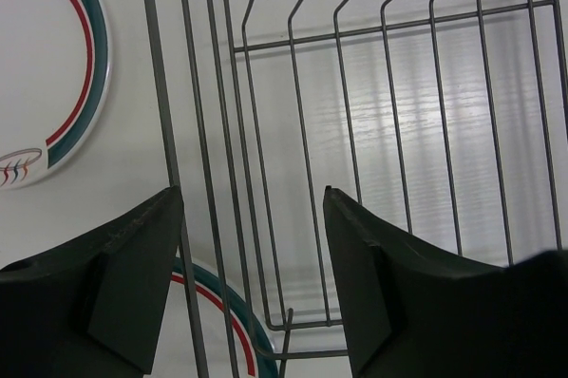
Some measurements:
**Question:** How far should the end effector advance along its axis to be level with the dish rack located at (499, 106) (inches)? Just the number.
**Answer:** 4.2

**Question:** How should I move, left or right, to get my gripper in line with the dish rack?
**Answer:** right

